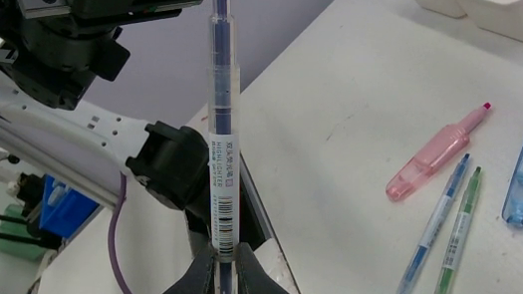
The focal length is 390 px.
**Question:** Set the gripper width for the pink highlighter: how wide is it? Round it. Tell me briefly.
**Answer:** Close to 1in.

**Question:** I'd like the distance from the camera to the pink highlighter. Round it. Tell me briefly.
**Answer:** 13in, roughly.

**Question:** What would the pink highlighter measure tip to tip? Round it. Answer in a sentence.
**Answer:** It's about 5in long.

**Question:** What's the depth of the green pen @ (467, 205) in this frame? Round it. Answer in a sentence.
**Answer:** I'd say 12in.

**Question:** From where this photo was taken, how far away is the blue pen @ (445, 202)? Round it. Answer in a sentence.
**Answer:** It's roughly 13in from the lens.

